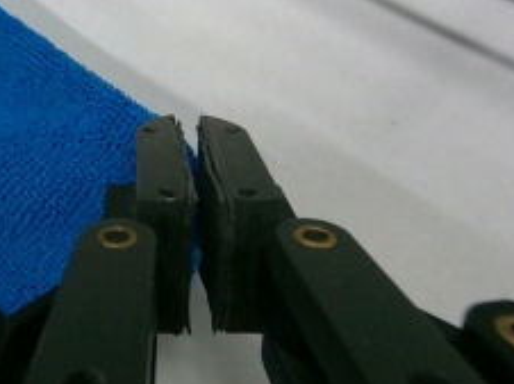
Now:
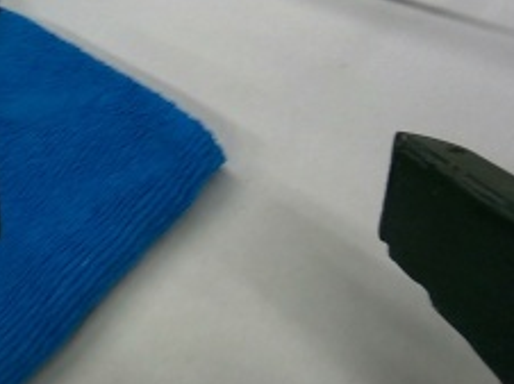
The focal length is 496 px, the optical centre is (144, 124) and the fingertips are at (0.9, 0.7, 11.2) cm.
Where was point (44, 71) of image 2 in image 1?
[6, 76]
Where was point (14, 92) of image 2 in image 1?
out of view
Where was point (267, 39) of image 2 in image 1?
[299, 72]
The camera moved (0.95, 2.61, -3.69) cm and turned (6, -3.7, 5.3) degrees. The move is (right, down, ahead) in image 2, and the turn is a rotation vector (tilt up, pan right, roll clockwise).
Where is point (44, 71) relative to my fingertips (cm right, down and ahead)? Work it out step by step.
Match in image 1: (6, 76)
Lens distortion: small
Corrected for the turn = (6, 76) rotated by (-6, 3.7, -5.3) degrees = (39, 140)
Parallax in y = 140 - 71 = 69 px
Pixels from centre = 140 - 124 = 16 px
Depth = (focal length * move down - pixels from centre * move ahead) / parallax = (496 * 2.61 - 16 * (-3.69)) / 69 = (1294.56 - (-59.04)) / 69 = 1353.6 / 69 = 19.6 cm
Right of the camera = (x - centre x) * depth / focal length = (44 - 144) * 19.6 / 496 = -4.0 cm
Down from the camera = (y - centre y) * depth / focal length = (71 - 124) * 19.6 / 496 = -2.1 cm
Offset = (right, down, depth) - fingertips = (-4.0, -2.1, 19.6) - (0.9, 0.7, 11.2) = (-4.9, -2.8, 8.4) cm
Between the fingers? no
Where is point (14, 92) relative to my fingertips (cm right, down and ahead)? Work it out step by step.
Match in image 1: out of view, so can't triangulate
Depth by eye ≈ 19.0 cm
Right of the camera = (x - centre x) * depth / focal length = (14 - 144) * 19.0 / 496 = -5.0 cm
Down from the camera = (y - centre y) * depth / focal length = (92 - 124) * 19.0 / 496 = -1.2 cm
Offset = (right, down, depth) - fingertips = (-5.0, -1.2, 19.0) - (0.9, 0.7, 11.2) = (-5.9, -1.9, 7.8) cm
Between the fingers? no
